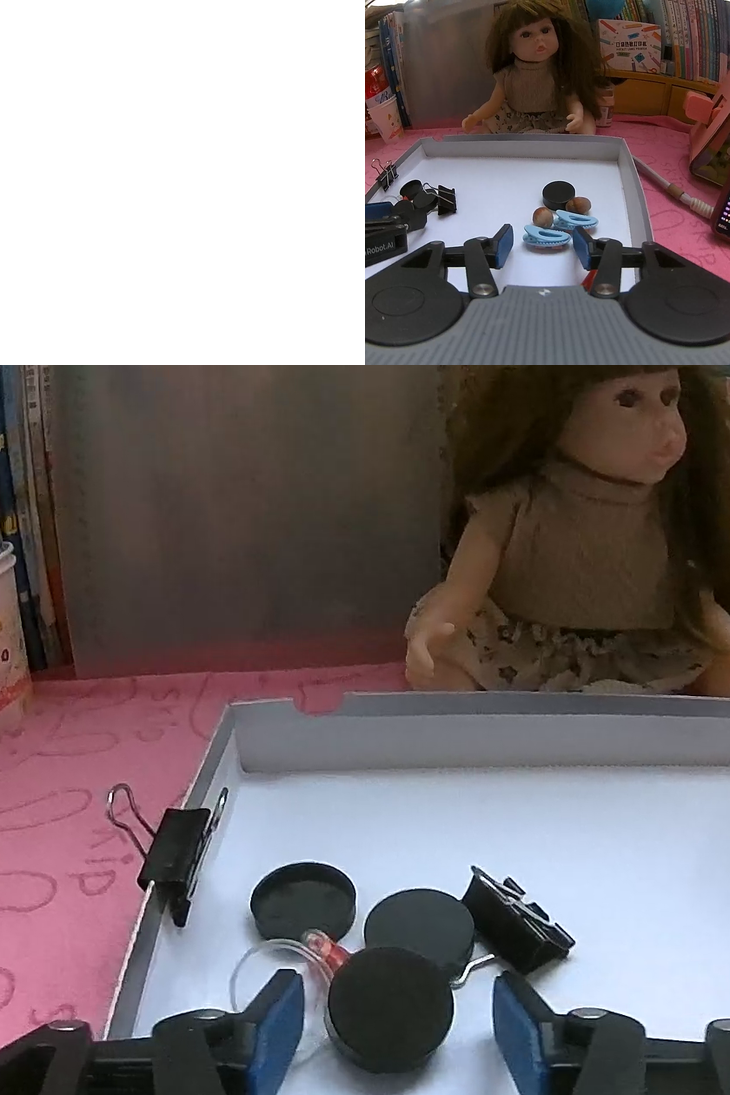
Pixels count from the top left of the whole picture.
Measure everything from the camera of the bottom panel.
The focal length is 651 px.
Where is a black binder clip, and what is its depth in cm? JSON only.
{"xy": [519, 922], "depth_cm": 18.9}
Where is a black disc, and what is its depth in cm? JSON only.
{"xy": [391, 1008], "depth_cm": 16.1}
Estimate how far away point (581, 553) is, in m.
0.292
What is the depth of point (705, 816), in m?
0.251
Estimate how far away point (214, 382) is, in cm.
29.8
